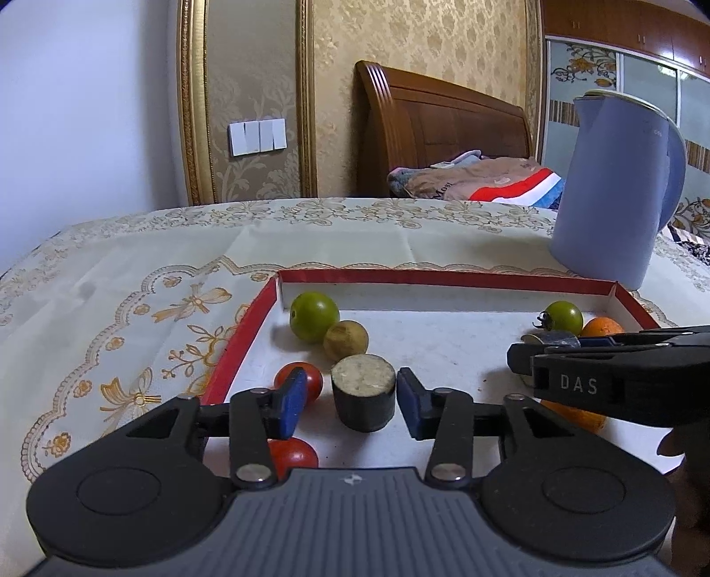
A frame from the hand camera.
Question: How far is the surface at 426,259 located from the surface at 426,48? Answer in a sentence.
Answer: Measured in 3D, the distance from the surface at 426,259 to the surface at 426,48 is 137cm.

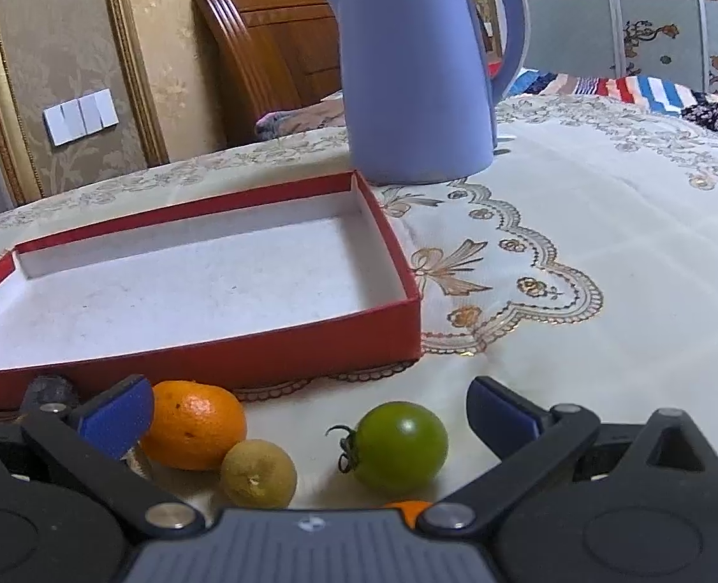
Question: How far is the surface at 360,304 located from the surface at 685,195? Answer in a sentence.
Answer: Measured in 3D, the distance from the surface at 360,304 to the surface at 685,195 is 30cm.

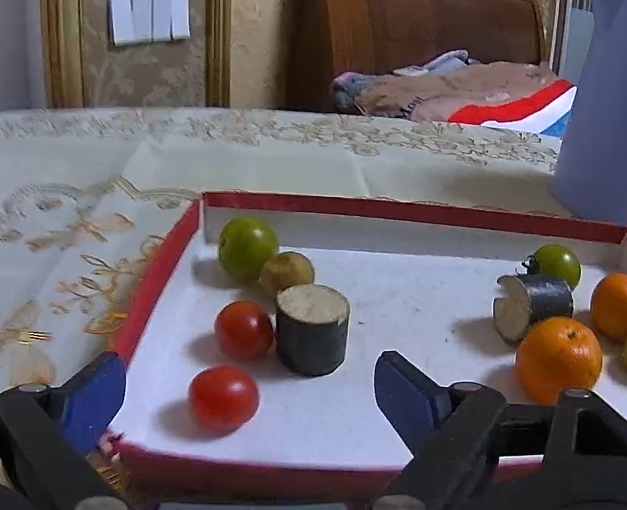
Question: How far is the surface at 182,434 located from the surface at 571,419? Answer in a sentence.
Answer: Measured in 3D, the distance from the surface at 182,434 to the surface at 571,419 is 15cm.

